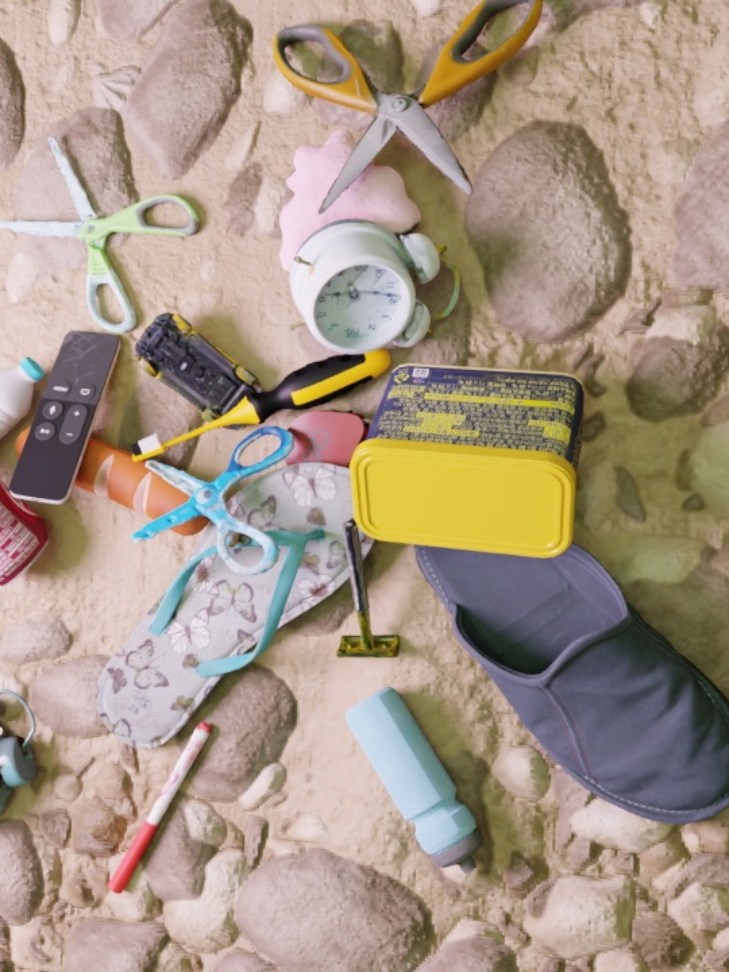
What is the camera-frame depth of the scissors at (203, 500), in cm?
85.6
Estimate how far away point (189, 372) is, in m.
0.891
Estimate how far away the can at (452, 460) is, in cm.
79.5
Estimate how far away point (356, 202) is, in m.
0.848
